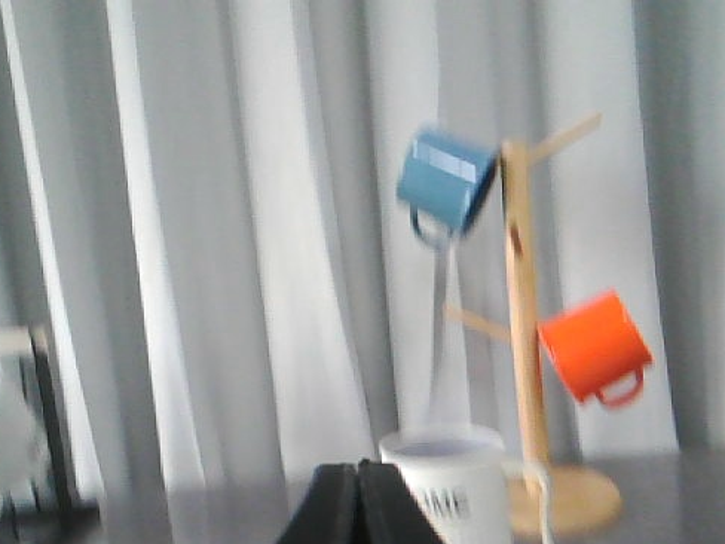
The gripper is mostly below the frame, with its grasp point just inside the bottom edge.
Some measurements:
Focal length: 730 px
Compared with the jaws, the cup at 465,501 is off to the right.
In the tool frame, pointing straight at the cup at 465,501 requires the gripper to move down.
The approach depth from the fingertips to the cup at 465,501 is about 288 millimeters.
